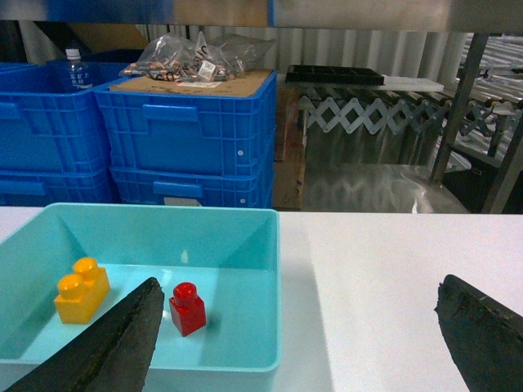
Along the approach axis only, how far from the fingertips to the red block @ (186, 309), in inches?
7.1 in.
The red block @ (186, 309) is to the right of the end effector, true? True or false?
False.
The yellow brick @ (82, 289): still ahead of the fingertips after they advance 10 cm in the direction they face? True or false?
True.
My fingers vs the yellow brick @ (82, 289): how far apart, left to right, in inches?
Left 8.8 in.
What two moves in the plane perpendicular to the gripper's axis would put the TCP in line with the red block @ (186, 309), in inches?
Left 4.0 in; down 8.5 in.
